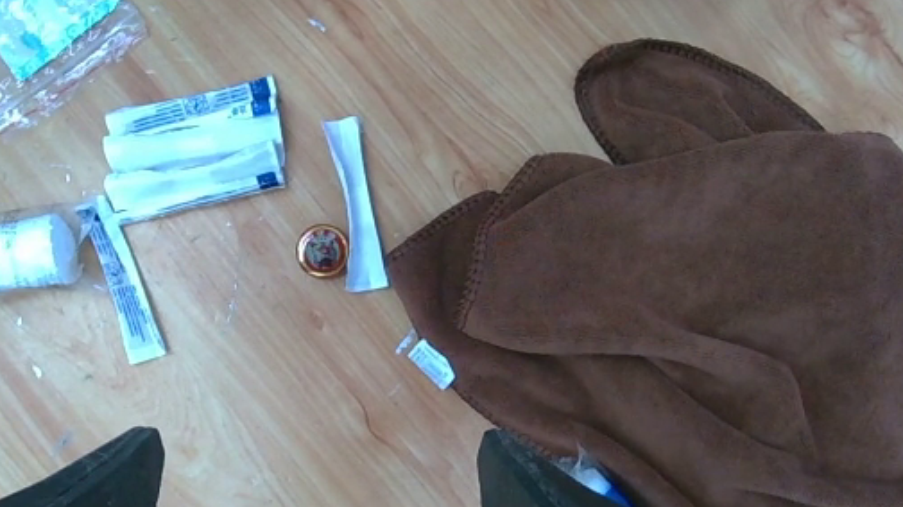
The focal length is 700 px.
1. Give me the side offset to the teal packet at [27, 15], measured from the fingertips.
15cm left
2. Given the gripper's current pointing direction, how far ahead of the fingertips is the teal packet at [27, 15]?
approximately 26cm
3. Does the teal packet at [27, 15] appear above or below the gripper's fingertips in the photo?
above
